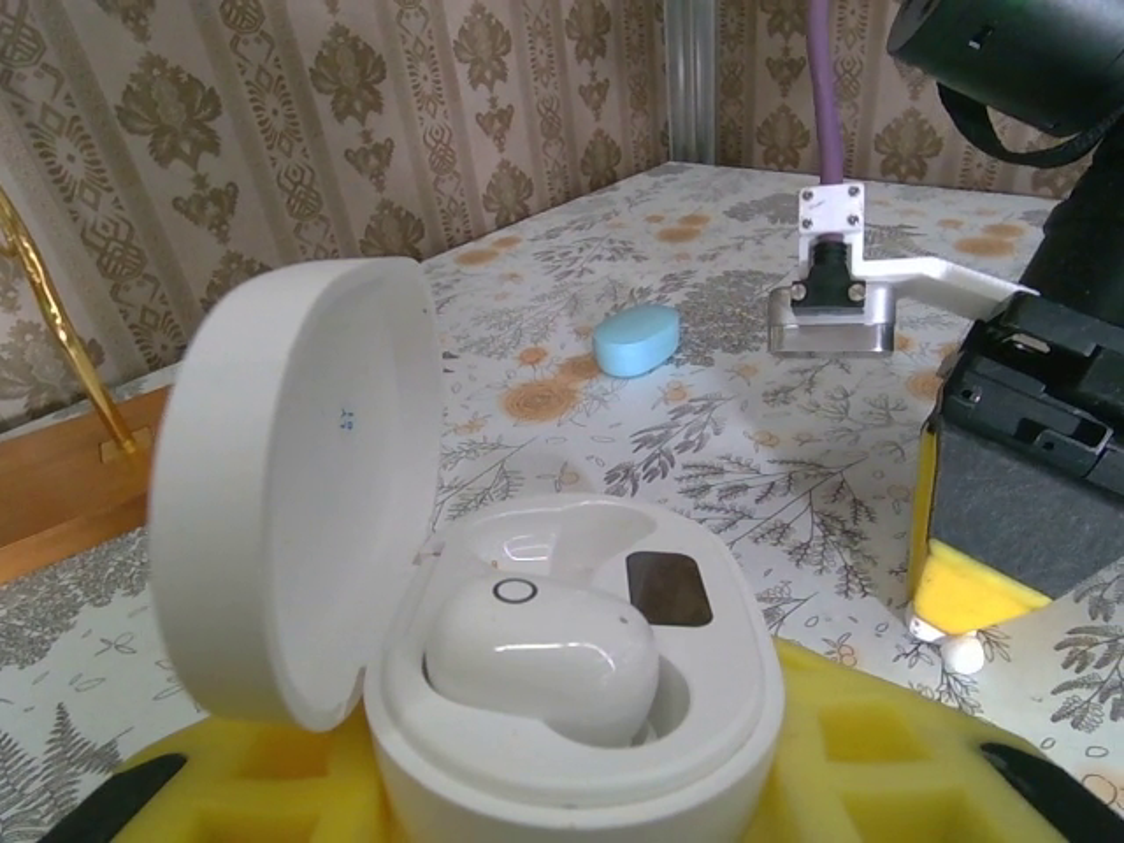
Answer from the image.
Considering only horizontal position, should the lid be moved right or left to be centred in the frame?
right
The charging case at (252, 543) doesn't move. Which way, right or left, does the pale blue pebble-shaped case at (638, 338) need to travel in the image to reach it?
left
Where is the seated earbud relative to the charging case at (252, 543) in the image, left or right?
right
